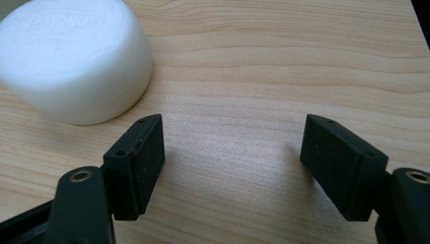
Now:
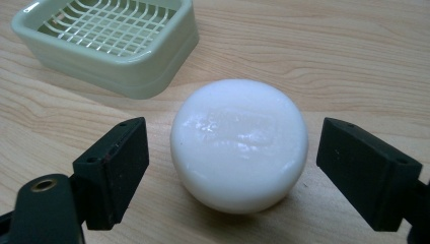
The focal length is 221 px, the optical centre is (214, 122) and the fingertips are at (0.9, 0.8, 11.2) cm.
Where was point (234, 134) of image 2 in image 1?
[55, 33]
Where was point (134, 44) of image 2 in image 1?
out of view
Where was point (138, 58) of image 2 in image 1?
out of view
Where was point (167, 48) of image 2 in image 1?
out of view
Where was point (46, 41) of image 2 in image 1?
out of view
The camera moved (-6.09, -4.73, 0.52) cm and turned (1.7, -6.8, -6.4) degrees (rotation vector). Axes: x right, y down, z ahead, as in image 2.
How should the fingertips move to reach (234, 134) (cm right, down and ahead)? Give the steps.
Same point in image 1: (55, 33)
Lens distortion: small
Without the rotation = (55, 33) rotated by (-1.7, 6.8, 6.4) degrees = (103, 32)
Disparity in x = 103 - 234 = -131 px
Pixels from centre = 103 - 214 = -111 px
Depth = (focal length · move right - pixels from centre · move ahead) / disparity = (221 · (-6.09) - (-111) · 0.52) / (-131) = (-1345.89 - (-57.72)) / (-131) = -1288.17 / (-131) = 9.8 cm
Right of the camera = (x - centre x) · depth / focal length = (234 - 214) · 9.8 / 221 = 0.9 cm
Down from the camera = (y - centre y) · depth / focal length = (134 - 122) · 9.8 / 221 = 0.5 cm
From the fingertips = (right, down, depth) - fingertips = (0.9, 0.5, 9.8) - (0.9, 0.8, 11.2) = (0.0, -0.3, -1.4) cm
Would the fingertips close on that exact spot? yes
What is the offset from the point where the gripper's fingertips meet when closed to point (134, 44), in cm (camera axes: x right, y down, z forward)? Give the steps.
Same point in image 1: out of view, so can't triangulate
Depth ≈ 16.4 cm
Right of the camera = (x - centre x) · depth / focal length = (134 - 214) · 16.4 / 221 = -5.9 cm
Down from the camera = (y - centre y) · depth / focal length = (44 - 122) · 16.4 / 221 = -5.8 cm
From the fingertips = (right, down, depth) - fingertips = (-5.9, -5.8, 16.4) - (0.9, 0.8, 11.2) = (-6.8, -6.6, 5.2) cm
Would the fingertips close on that exact spot? no
